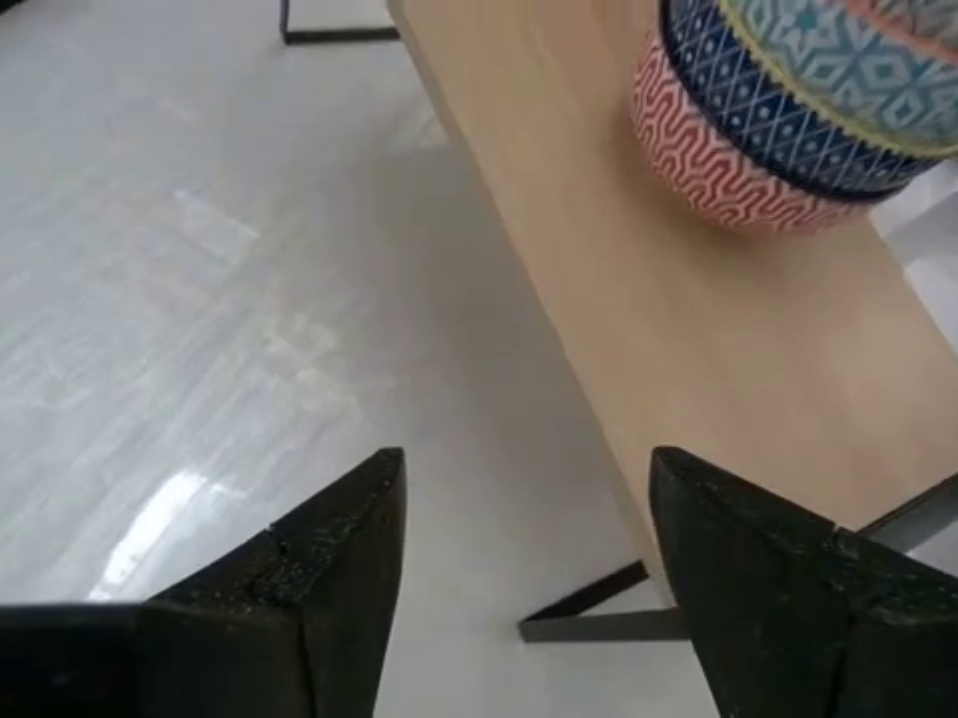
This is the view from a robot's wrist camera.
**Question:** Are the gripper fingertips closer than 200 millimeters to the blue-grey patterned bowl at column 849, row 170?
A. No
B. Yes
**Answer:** B. Yes

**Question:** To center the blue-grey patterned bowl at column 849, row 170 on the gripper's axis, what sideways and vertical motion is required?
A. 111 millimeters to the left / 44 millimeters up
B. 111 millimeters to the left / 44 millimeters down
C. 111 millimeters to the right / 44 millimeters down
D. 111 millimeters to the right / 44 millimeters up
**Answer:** D. 111 millimeters to the right / 44 millimeters up

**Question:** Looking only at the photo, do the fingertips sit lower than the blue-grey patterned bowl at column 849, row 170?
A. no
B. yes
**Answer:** B. yes

